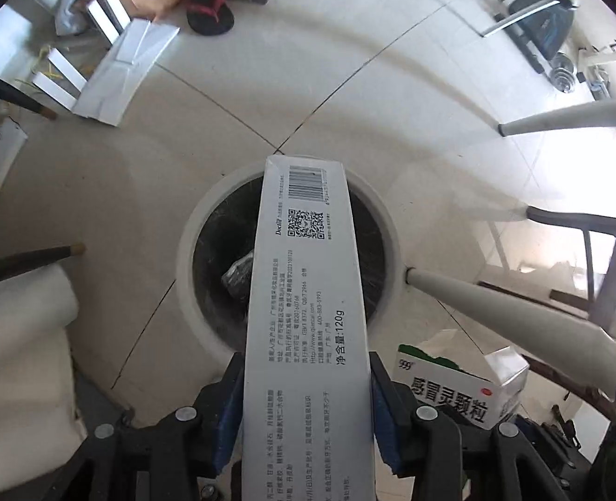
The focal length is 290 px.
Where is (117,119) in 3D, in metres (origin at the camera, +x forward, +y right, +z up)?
(0.380, -0.327, 0.241)

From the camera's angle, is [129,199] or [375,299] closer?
[375,299]

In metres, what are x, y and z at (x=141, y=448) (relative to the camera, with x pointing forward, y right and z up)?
(0.055, -0.047, -0.053)

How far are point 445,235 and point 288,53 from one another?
19.95 inches

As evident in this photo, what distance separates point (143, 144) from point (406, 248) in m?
0.541

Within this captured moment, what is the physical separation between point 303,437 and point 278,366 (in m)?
0.028

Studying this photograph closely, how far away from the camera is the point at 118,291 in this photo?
0.420m

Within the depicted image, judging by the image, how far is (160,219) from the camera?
1.409 ft

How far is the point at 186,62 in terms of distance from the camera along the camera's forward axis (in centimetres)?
40.4

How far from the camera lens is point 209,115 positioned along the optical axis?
16.94 inches

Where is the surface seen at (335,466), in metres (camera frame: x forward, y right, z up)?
(0.077, 0.010, -0.073)

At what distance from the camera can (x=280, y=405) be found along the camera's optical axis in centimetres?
8.8

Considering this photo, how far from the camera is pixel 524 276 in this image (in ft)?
2.366

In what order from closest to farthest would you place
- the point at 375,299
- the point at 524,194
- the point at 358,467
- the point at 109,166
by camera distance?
the point at 358,467, the point at 375,299, the point at 109,166, the point at 524,194

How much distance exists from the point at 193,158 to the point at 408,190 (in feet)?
1.355

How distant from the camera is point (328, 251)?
0.130 metres

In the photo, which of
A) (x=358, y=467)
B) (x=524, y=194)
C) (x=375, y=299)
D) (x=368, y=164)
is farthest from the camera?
(x=524, y=194)

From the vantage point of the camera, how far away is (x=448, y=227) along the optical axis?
603 mm

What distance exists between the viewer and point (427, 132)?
55.4 centimetres

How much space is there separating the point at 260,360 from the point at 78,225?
491 millimetres

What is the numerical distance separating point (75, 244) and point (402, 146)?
25.57 inches

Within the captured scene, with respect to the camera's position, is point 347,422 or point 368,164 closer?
point 347,422

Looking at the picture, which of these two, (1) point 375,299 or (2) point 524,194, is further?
(2) point 524,194
